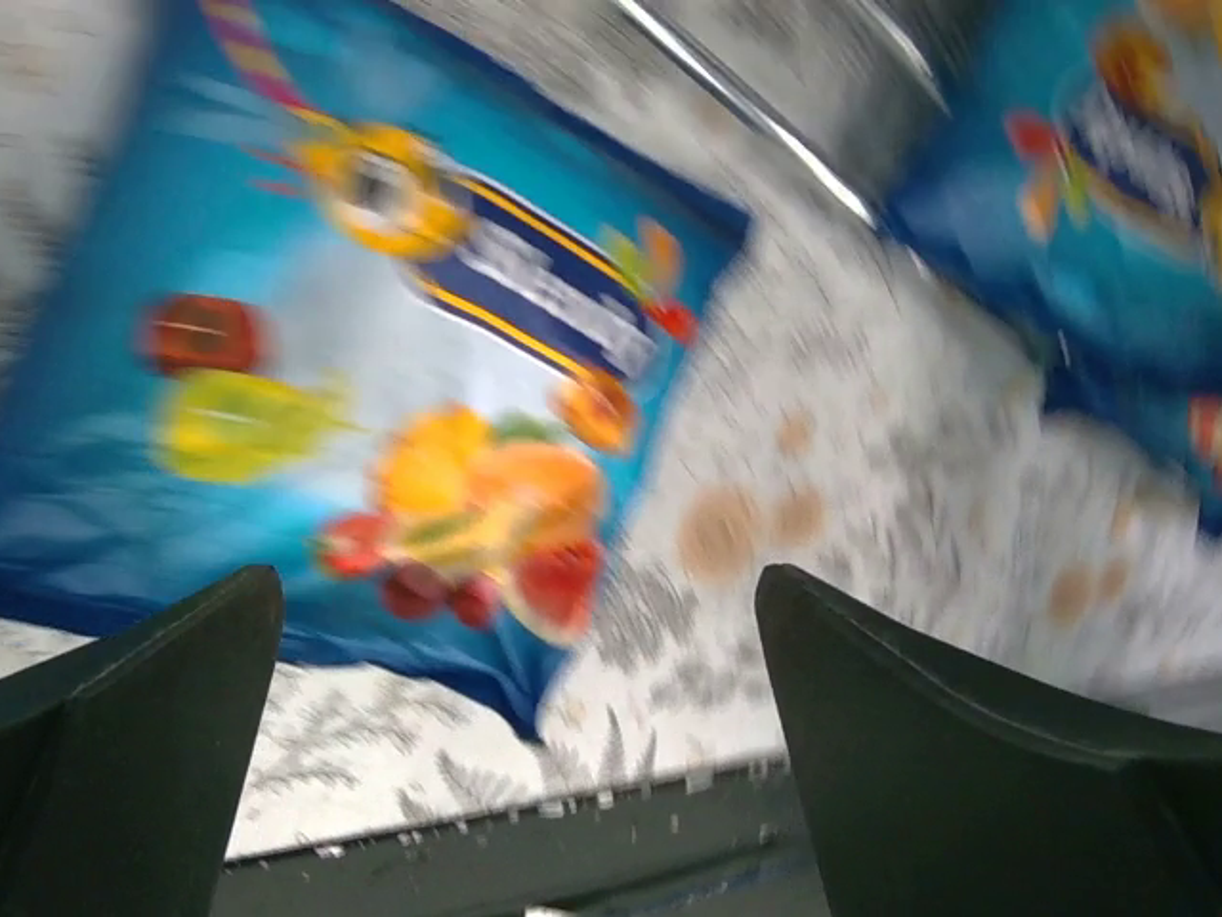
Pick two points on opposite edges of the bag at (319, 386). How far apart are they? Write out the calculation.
Actual size ≈ 16.6 cm
Edges: (69, 257), (612, 539)
Size in pixels = sqrt((612 - 69)^2 + (539 - 257)^2) = 612 px
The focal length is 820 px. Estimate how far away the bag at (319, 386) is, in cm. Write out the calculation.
Depth = focal length * actual size / size in pixels = 820 * 16.6 / 612 = 22.2 cm
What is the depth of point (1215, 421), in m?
0.380
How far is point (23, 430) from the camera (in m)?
0.188
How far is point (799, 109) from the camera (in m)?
0.309
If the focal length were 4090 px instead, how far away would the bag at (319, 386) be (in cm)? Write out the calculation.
Depth = focal length * actual size / size in pixels = 4090 * 16.6 / 612 = 110.9 cm
